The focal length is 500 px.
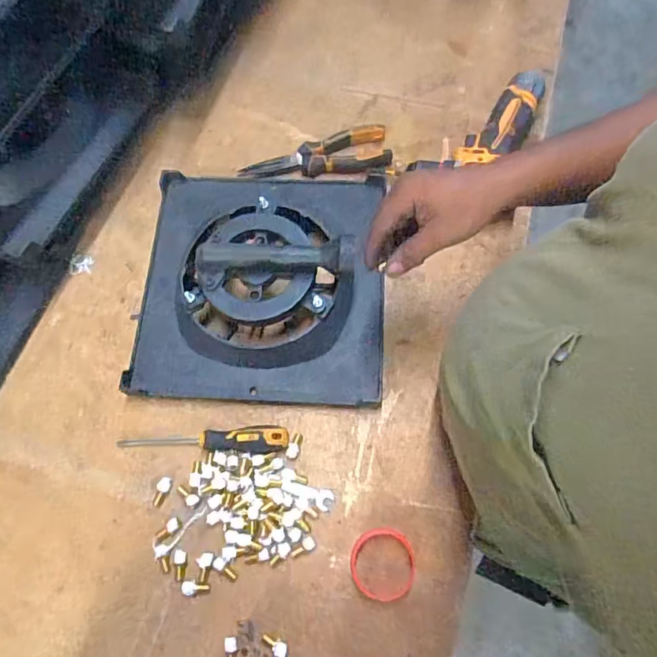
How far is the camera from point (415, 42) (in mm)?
761

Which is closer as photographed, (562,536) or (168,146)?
(562,536)

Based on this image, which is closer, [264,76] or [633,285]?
[633,285]

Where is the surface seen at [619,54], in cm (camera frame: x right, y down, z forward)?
(97.4, -91.6, 166.0)

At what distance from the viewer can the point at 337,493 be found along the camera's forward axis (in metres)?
0.55

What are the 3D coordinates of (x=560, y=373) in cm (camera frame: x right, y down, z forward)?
(12.3, 2.4, 26.3)

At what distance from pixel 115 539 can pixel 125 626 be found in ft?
0.29

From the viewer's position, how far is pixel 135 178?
675 mm

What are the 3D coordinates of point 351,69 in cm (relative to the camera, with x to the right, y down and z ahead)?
(3.4, -39.4, 75.3)

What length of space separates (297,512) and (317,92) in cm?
59.1

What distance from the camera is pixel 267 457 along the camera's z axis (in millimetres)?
555

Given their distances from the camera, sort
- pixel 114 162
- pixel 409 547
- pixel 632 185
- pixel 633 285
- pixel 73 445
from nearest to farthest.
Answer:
1. pixel 633 285
2. pixel 632 185
3. pixel 409 547
4. pixel 73 445
5. pixel 114 162

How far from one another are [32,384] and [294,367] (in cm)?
32.9

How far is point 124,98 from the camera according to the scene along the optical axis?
0.65 meters

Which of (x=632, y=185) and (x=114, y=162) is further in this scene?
(x=114, y=162)

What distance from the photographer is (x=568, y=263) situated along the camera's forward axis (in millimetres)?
318

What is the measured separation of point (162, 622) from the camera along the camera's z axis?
51.4 centimetres

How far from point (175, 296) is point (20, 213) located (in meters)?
0.20

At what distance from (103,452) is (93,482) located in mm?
35

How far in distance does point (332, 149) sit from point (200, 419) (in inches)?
15.69

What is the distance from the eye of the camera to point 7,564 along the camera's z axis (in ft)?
1.81

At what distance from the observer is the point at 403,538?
531mm

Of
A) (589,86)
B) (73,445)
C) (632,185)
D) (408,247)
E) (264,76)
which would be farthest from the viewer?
(589,86)
